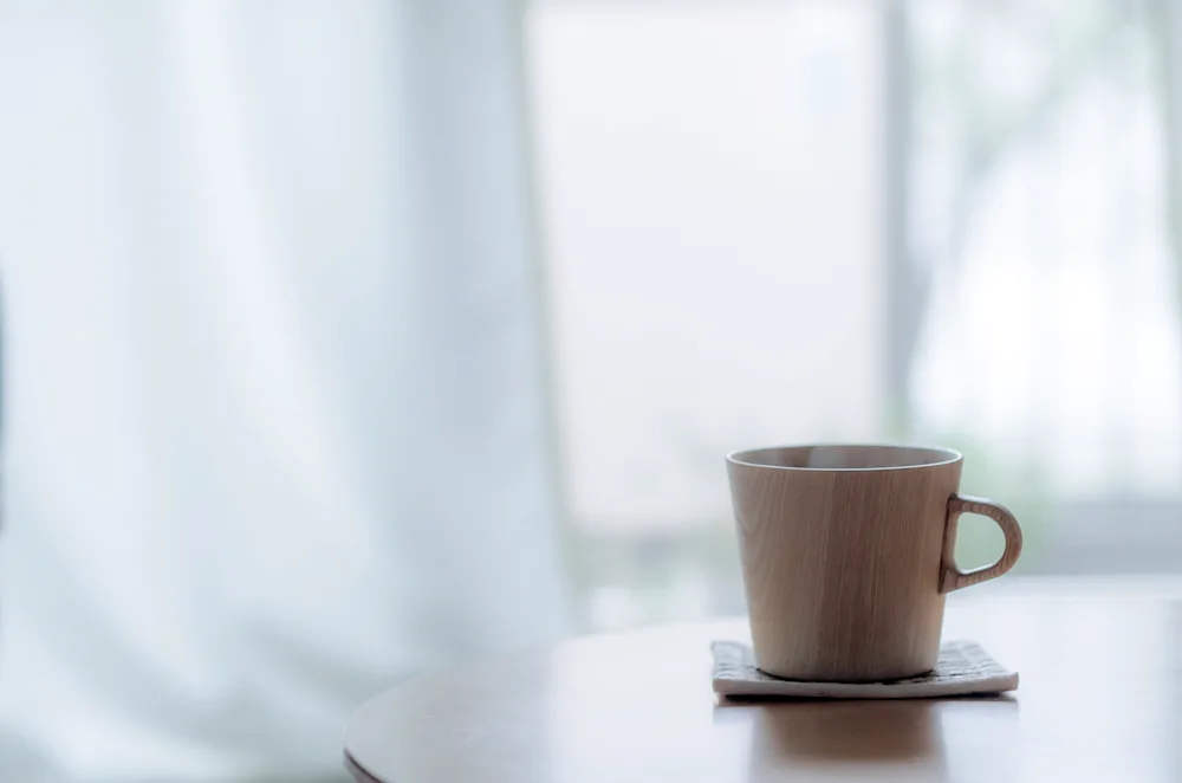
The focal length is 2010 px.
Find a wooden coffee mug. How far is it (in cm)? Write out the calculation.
Location: (852, 555)
Opposite edges: (748, 590), (1004, 508)
Apparent size = sqrt((1004 - 748)**2 + (590 - 508)**2) = 269 px
Real size ~ 9.7 cm
Depth = focal length * real size / apparent size = 2010 * 9.7 / 269 = 72.5 cm
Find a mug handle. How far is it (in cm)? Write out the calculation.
Location: (986, 571)
Opposite edges: (950, 591), (997, 503)
Apparent size = sqrt((997 - 950)**2 + (591 - 503)**2) = 100 px
Real size ~ 3.7 cm
Depth = focal length * real size / apparent size = 2010 * 3.7 / 100 = 74.4 cm
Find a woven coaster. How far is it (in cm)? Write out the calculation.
Location: (937, 681)
Opposite edges: (715, 677), (1015, 677)
Apparent size = 1015 - 715 = 300 px
Real size ~ 10.8 cm
Depth = focal length * real size / apparent size = 2010 * 10.8 / 300 = 72.4 cm
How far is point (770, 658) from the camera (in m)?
0.74
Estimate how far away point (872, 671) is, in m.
0.73
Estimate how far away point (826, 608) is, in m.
0.73
